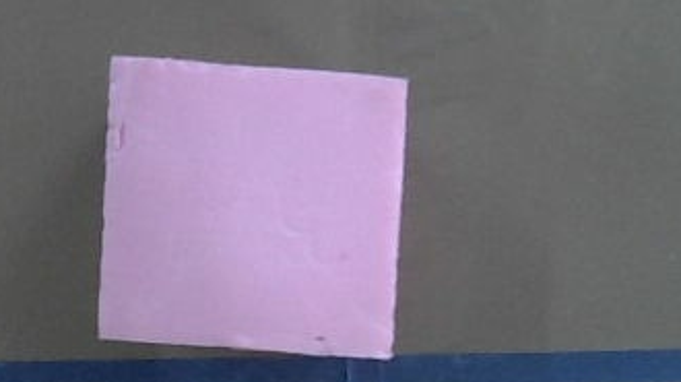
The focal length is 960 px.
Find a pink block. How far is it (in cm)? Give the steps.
Pixel: (254, 180)
Edges: (105, 198), (400, 216)
Span in the image = √((400 - 105)² + (216 - 198)²) = 296 px
Actual span ≈ 5.9 cm
Distance = focal length · actual span / span in the image = 960 · 5.9 / 296 = 19.1 cm
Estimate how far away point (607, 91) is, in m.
0.254
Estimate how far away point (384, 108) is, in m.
0.191
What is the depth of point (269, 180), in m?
0.190
